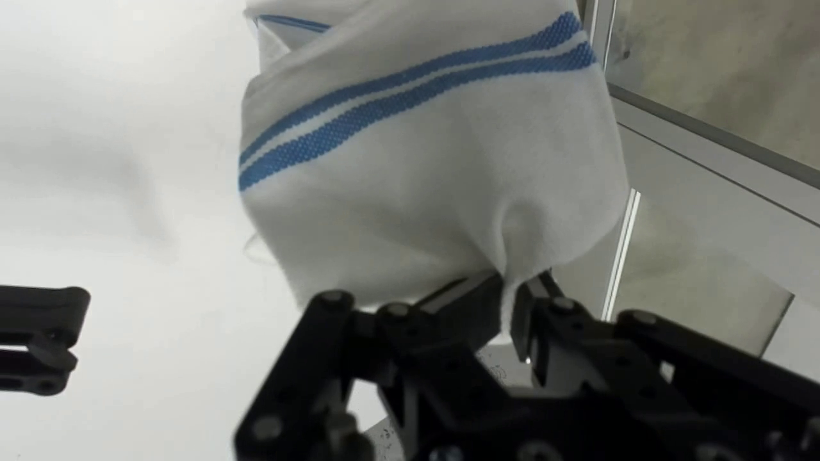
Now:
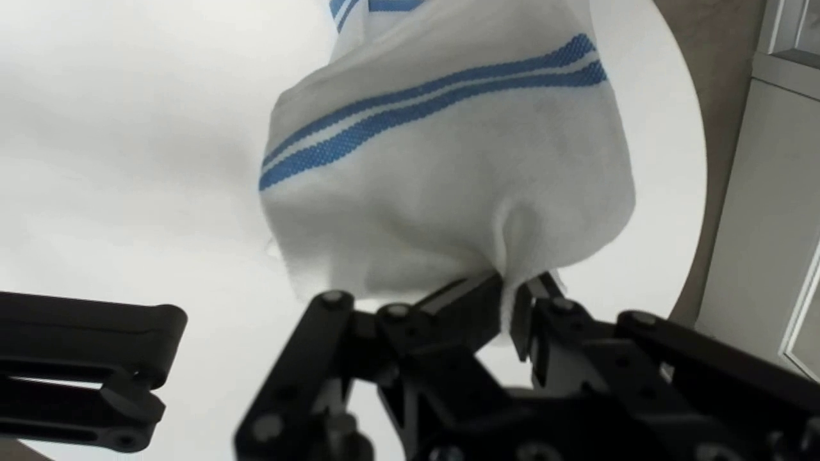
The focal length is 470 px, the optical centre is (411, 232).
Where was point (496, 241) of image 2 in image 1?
moved
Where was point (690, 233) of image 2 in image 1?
hidden
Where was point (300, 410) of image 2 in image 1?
on the gripper
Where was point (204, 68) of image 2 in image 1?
[102, 101]
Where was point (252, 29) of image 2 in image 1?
[144, 71]
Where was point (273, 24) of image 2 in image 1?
[163, 69]
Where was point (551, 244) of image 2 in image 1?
moved
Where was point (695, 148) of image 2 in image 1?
hidden
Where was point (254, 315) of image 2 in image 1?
[148, 307]
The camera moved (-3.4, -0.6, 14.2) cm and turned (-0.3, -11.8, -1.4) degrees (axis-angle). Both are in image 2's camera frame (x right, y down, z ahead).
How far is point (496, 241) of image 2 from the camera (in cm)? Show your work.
In image 1: it moved, so can't triangulate
Depth by eye ≈ 15.3 cm
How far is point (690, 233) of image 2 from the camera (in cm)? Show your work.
In image 1: hidden, so can't triangulate
Depth by eye ≈ 53.5 cm
